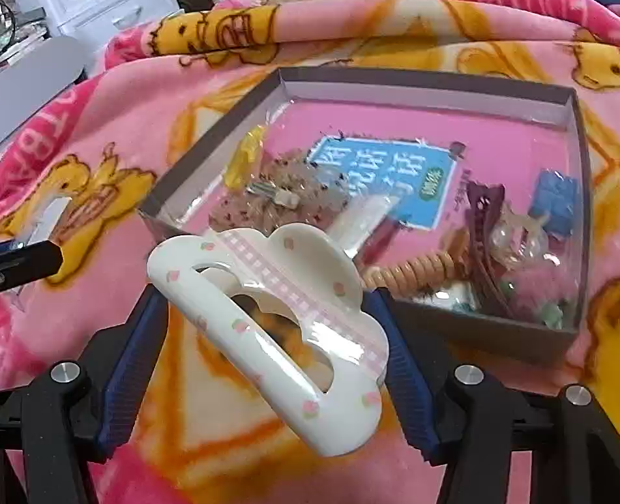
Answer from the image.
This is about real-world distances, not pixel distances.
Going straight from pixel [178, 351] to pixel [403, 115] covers eleven inches.
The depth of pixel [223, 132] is fourteen inches.
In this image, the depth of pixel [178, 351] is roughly nine inches.
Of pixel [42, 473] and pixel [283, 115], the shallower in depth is pixel [42, 473].
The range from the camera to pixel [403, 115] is fourteen inches.
